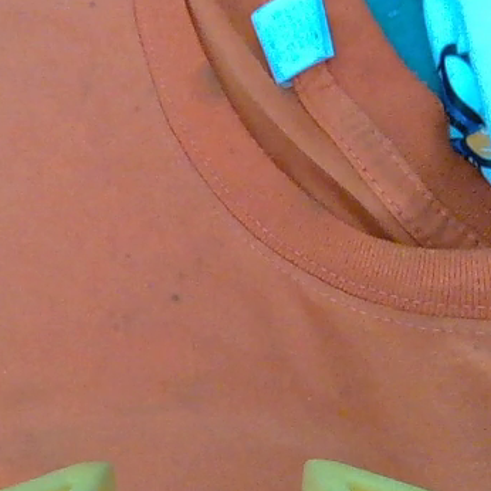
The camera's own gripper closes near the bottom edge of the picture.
<question>For the collar at x=371, y=276, what's the left/right correction for the gripper in mm? Roughly is fine.</question>
<answer>right: 47</answer>
<question>The label at x=293, y=31 is the target. How far do I shift sideways and vertically to align in mm? Roughly is fine.</question>
<answer>right: 25, up: 66</answer>
<question>From the gripper's perspective, how far above or below its aim is the collar at x=371, y=276 in mm? Roughly is fine.</question>
<answer>up: 4</answer>
<question>Camera distance of the collar at x=371, y=276 in mm? Roughly is fine.</question>
<answer>158</answer>
<question>How far forward must the end effector still travel before its fingertips draw level with the label at x=293, y=31 in mm? Roughly is fine.</question>
<answer>110</answer>
